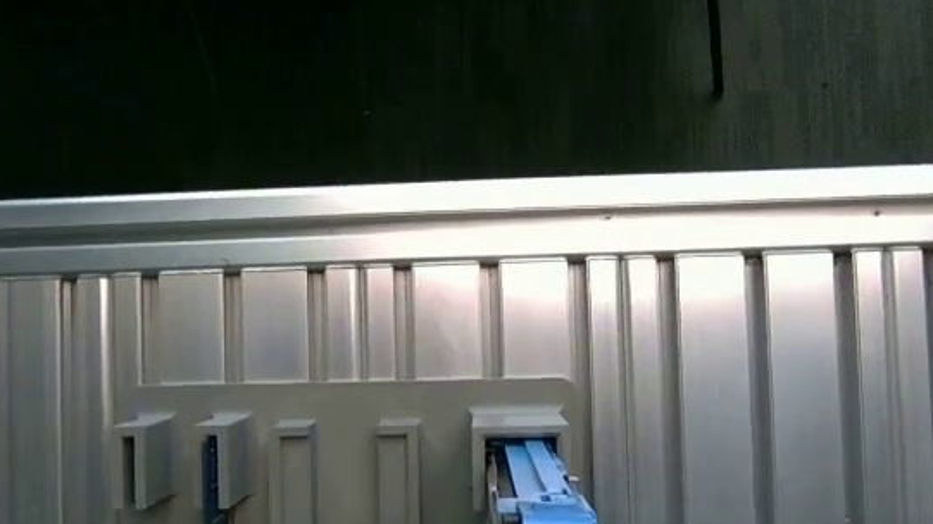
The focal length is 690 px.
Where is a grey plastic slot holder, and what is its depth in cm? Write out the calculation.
Pixel: (142, 485)
Edge pixels: (114, 461), (171, 461)
Span in the image = 171 - 114 = 57 px
Physical span ≈ 2.3 cm
Distance = focal length * physical span / span in the image = 690 * 2.3 / 57 = 27.8 cm
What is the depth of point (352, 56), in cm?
113.8
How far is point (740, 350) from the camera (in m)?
0.30
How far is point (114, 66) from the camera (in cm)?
115.7
